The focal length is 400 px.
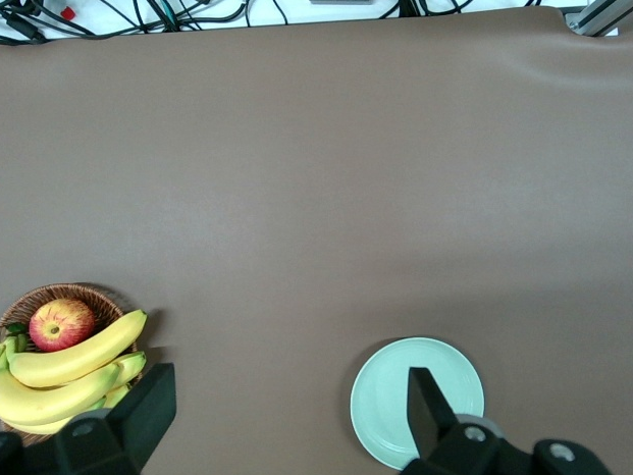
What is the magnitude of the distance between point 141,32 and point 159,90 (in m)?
0.096

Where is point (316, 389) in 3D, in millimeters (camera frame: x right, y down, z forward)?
(0, 232, 597)

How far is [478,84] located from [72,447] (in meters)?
0.669

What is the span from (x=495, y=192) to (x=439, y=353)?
0.262m

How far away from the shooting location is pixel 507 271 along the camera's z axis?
1.990 feet

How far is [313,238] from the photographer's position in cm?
60.1

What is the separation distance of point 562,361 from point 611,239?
8.11 inches

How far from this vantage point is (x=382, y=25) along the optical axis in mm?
611

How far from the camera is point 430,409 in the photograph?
0.120m

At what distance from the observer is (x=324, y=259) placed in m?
0.601

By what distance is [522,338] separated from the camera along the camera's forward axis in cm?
60.5

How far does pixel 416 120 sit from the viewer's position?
608 mm

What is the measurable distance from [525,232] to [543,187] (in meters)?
0.077

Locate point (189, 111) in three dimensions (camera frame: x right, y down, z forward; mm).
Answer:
(-194, -192, 601)

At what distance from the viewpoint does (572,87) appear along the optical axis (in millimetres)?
615

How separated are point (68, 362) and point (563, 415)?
0.715m

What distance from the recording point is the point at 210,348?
59.5cm

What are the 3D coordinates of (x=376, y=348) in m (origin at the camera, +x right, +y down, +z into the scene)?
(0.092, 0.169, 0.600)
